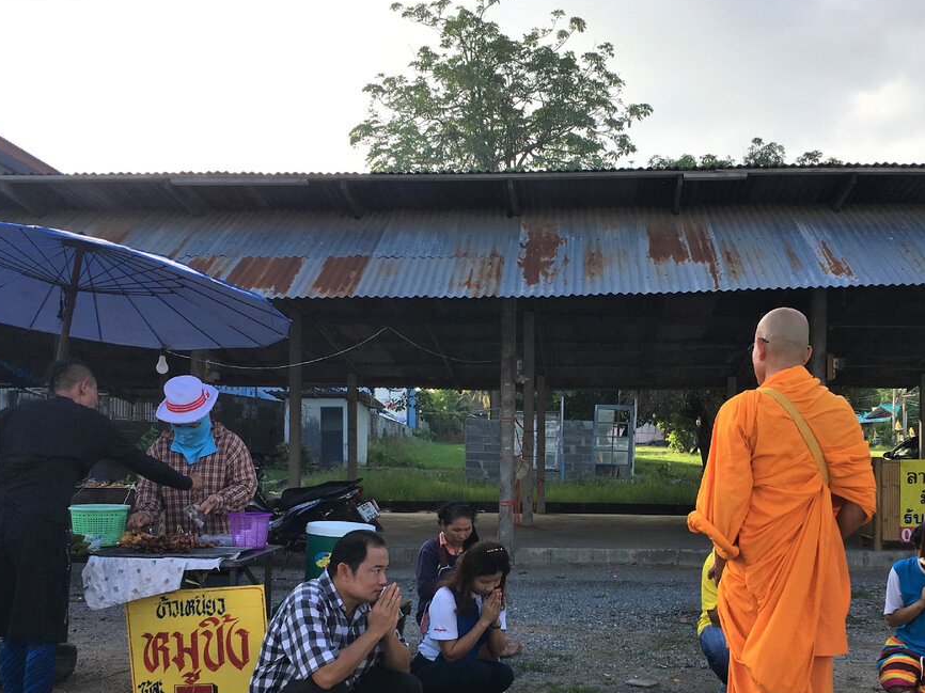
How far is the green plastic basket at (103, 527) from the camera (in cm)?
443.0
